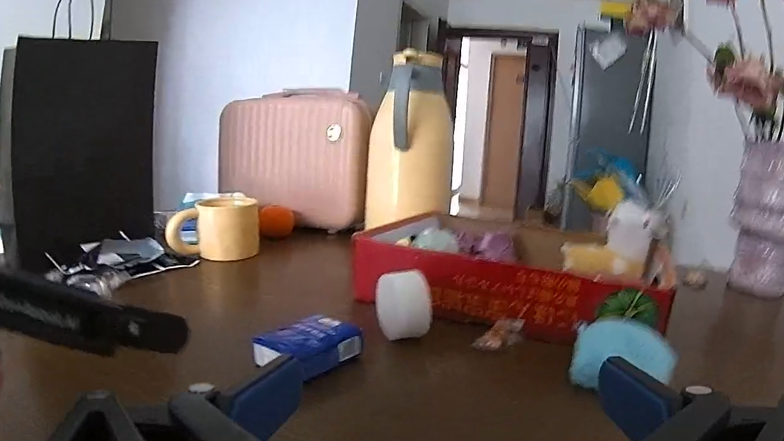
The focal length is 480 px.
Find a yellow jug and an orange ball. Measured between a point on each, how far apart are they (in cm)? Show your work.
Yellow jug: pixel (411, 135), depth: about 69.5 cm
Orange ball: pixel (276, 218), depth: about 75.1 cm
Gap in the image plane: about 25.9 cm
Depth gap = 75.1 - 69.5 = 5.6 cm
Distance = sqrt(gap in the image plane^2 + depth gap^2) = sqrt(25.9^2 + 5.6^2) = 26.5 cm
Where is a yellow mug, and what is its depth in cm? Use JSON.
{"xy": [227, 222], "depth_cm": 60.3}
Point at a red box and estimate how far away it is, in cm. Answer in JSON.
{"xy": [531, 290], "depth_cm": 43.8}
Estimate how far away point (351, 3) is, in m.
2.830
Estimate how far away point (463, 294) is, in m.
0.463
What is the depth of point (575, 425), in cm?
30.4
